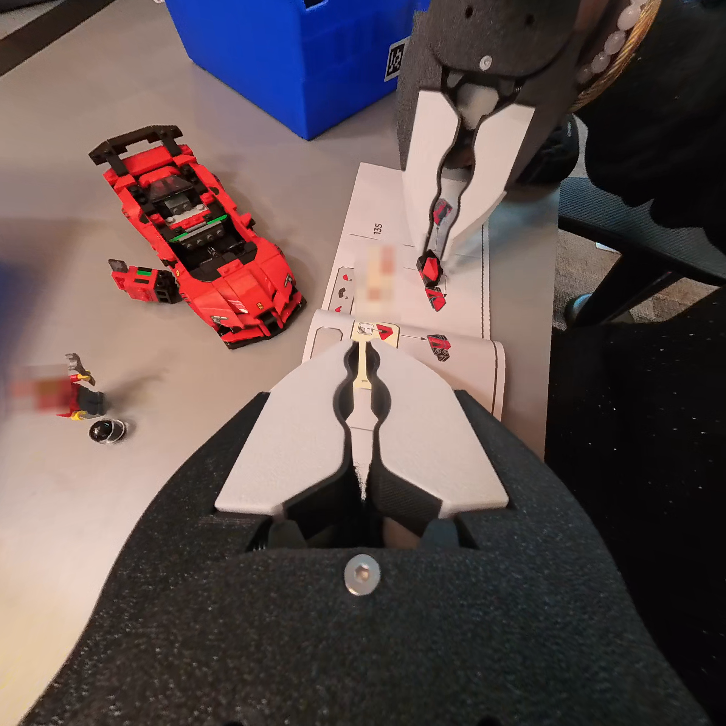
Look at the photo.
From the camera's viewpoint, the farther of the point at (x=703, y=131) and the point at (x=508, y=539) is the point at (x=703, y=131).
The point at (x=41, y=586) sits 152 mm from the camera.
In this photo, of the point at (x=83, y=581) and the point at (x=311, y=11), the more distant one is the point at (x=311, y=11).
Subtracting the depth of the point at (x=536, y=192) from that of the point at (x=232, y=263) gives -90 mm.
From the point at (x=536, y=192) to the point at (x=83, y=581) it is 439 mm.
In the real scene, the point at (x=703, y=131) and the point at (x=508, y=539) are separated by 336 mm, point to point.
